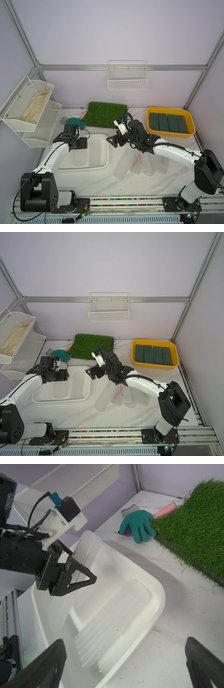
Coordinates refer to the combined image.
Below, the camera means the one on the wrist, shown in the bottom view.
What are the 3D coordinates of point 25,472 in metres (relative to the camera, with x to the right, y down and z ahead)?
(-0.257, -0.292, 0.396)

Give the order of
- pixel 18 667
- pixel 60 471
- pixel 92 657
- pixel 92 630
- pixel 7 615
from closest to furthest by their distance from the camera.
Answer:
pixel 92 657
pixel 92 630
pixel 18 667
pixel 60 471
pixel 7 615

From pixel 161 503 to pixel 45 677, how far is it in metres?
0.567

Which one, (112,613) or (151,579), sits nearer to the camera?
(151,579)

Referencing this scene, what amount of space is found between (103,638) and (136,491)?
657mm

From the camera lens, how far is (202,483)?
0.365 m

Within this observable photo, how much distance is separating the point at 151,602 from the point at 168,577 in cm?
8.6

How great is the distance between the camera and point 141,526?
1.368 ft

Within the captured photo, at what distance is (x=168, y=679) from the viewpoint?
0.221 m

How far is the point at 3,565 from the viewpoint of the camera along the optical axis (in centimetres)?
19.7

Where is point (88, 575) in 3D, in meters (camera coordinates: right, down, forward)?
(-0.044, -0.001, 0.254)

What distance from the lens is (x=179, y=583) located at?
0.295m

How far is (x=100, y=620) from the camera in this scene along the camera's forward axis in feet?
1.040

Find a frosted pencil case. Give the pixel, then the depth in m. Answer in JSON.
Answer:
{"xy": [88, 549], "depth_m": 0.259}

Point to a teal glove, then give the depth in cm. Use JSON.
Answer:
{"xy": [137, 522], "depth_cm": 43.6}

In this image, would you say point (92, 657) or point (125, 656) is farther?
point (92, 657)

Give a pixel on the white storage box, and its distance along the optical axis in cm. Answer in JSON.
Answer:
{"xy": [159, 588], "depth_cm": 23.6}

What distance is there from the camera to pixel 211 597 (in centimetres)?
25.3

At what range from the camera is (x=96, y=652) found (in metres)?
0.293

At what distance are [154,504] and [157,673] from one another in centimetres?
52.1
